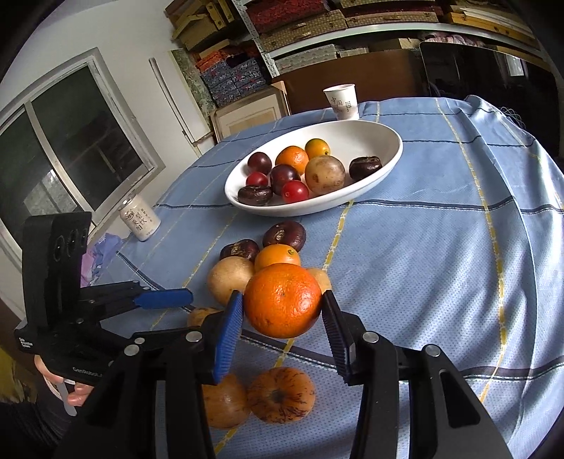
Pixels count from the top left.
Q1. whats closer to the camera the white can near (136, 212) or the orange fruit near (282, 295)
A1. The orange fruit

Q2. whats closer to the camera the paper cup near (341, 96) or the small tan round fruit near (232, 273)
A2. The small tan round fruit

Q3. Checking: how far is the bowl near (351, 139) from my camera right now? No need to be exact.
A3. 323 millimeters

Q4. Would the orange fruit near (282, 295) go between two walls 19 millimeters apart? Answer yes or no.
A4. No

Q5. How far is it from the small tan round fruit near (232, 273) over to the paper cup near (341, 96)? No need to be exact.
A5. 425 millimeters

